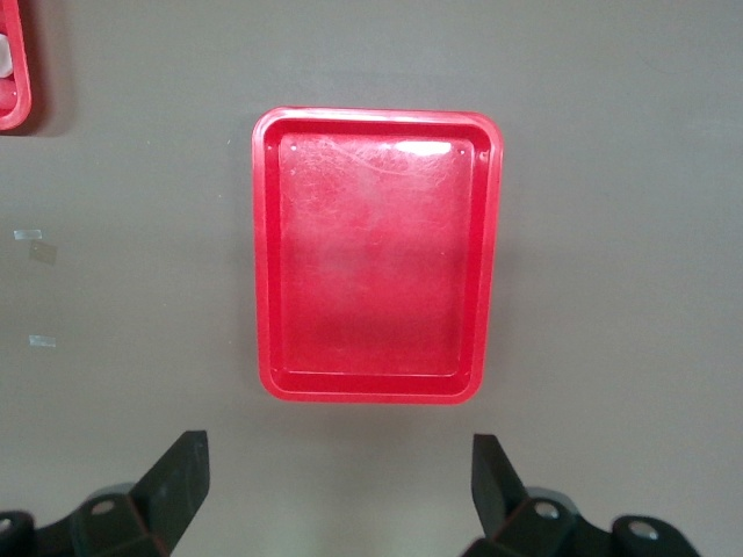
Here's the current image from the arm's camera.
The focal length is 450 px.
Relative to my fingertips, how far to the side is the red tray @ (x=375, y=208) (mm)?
15 millimetres right

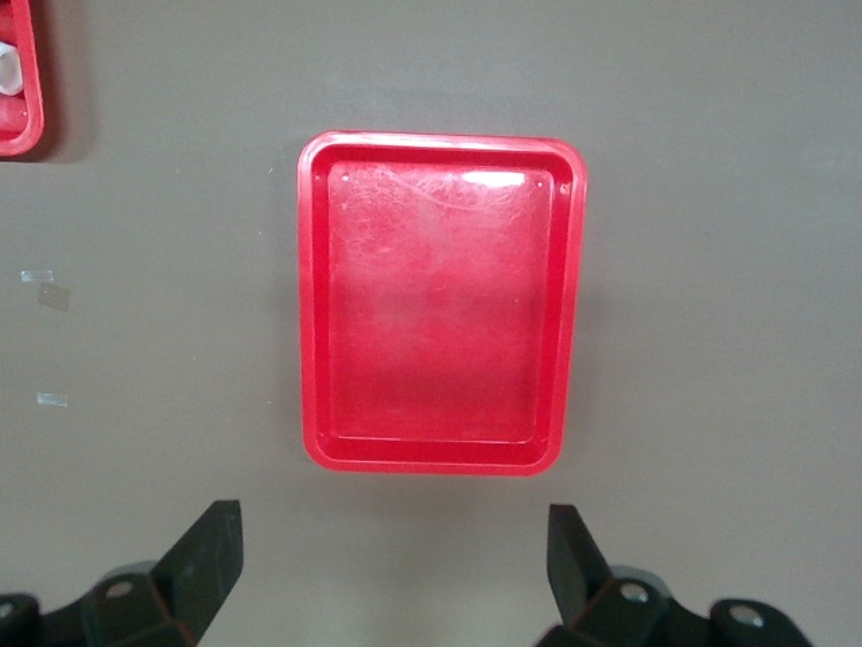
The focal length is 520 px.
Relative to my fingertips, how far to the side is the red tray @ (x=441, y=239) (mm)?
21 millimetres right

